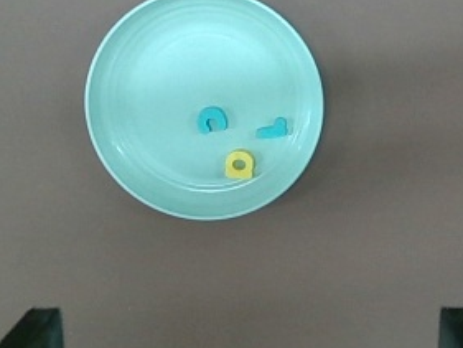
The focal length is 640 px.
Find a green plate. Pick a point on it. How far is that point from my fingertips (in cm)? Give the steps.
Where the fingertips would meet: pixel (253, 321), depth: about 16.4 cm
Green plate: pixel (195, 48), depth: about 54.4 cm
Forward = object depth - fingertip depth = 54.4 - 16.4 = 38.0 cm
Right of the fingertips: about -7.3 cm
Down from the fingertips: about -8.9 cm
Total distance = sqrt(forward^2 + right^2 + down^2) = sqrt(38.0^2 + (-7.3)^2 + (-8.9)^2) = 39.7 cm
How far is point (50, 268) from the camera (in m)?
0.581
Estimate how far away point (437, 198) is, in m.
0.579
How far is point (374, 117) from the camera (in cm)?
56.3
